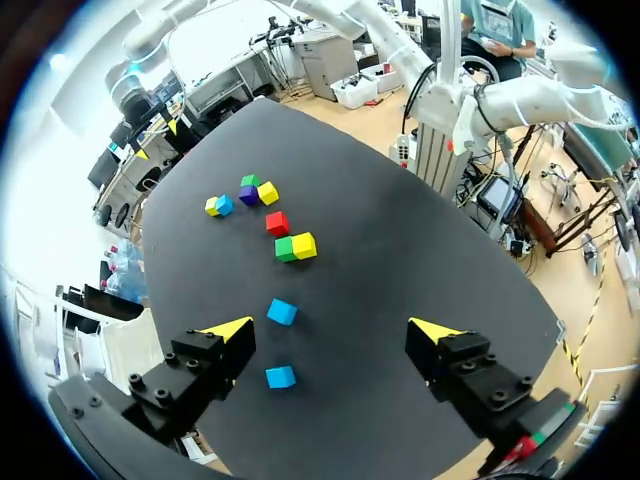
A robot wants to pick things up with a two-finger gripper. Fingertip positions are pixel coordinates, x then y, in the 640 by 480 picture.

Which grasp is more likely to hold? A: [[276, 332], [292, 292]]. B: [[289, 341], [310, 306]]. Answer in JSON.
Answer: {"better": "A", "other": "misses"}

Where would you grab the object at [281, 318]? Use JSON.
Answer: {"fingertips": [[275, 334], [294, 290]]}

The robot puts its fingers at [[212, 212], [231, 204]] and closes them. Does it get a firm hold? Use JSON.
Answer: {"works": false, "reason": "too_narrow"}

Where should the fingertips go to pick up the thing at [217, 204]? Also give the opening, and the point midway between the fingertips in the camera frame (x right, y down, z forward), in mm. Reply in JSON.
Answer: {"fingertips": [[210, 220], [235, 204]], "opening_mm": 75, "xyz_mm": [-246, -74, 436]}

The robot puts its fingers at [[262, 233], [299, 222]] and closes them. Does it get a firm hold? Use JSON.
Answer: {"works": true}

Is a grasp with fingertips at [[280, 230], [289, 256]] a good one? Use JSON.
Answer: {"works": false, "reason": "finger_hits_object"}

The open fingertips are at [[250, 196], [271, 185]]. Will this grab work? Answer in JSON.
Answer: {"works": false, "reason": "slips"}

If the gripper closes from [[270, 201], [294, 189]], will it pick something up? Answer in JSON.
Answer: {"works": false, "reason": "finger_hits_object"}

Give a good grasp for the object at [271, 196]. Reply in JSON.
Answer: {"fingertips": [[259, 201], [281, 189]]}

